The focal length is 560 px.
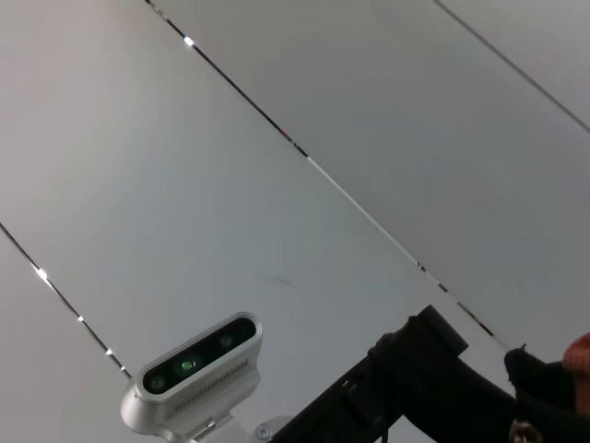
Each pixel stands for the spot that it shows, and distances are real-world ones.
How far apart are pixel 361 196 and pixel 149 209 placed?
317 mm

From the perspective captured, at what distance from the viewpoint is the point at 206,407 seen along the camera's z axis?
30.3 centimetres

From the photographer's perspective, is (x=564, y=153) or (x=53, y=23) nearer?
(x=564, y=153)

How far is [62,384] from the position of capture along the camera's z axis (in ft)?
2.46

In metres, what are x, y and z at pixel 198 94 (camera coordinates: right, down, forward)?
(-0.164, -0.205, 0.894)

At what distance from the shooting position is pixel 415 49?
1.880ft

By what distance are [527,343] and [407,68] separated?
42.3cm

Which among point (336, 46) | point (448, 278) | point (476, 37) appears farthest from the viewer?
point (448, 278)

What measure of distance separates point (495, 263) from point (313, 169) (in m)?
0.31

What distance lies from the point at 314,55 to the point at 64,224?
0.43 metres

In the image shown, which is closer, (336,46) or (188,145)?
(336,46)

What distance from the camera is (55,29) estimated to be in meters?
0.90

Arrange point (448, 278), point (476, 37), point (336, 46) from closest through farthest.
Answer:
point (476, 37), point (336, 46), point (448, 278)

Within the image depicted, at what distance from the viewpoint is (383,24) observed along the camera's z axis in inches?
22.98

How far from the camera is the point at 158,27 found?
3.027 feet

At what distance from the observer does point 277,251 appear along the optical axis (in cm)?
83.1

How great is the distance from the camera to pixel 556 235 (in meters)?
0.60

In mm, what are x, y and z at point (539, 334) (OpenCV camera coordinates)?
(314, 147, 741)

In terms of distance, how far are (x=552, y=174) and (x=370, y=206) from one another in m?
0.33

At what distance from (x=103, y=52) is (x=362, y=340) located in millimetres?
605

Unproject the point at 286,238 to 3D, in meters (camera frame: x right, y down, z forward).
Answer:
(-0.023, 0.024, 0.839)

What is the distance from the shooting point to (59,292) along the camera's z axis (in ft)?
2.57

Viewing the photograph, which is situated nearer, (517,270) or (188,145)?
(517,270)
